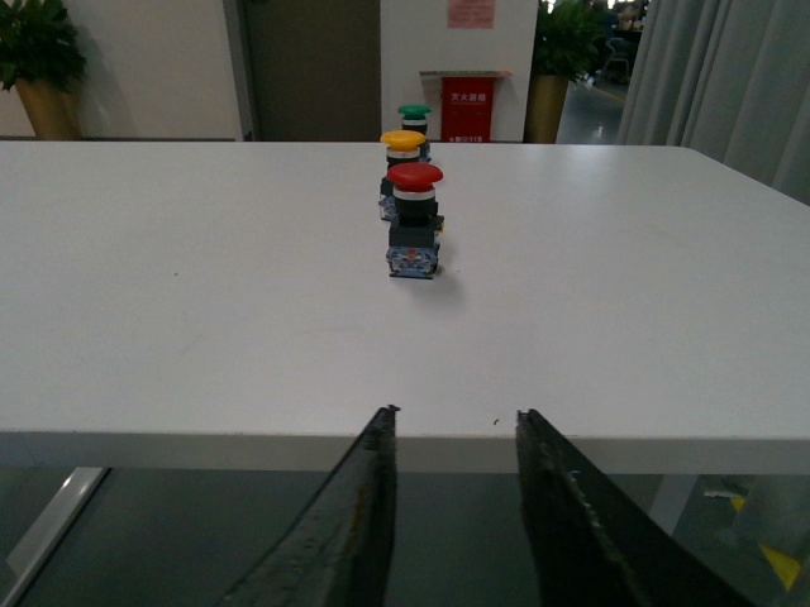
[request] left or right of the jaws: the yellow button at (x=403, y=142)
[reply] The answer is left.
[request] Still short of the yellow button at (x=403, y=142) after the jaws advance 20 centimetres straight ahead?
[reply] yes
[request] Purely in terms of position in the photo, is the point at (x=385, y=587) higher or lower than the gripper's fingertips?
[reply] In the photo, the point at (x=385, y=587) appears lower than the gripper's fingertips.
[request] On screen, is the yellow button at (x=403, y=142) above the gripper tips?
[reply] Yes.
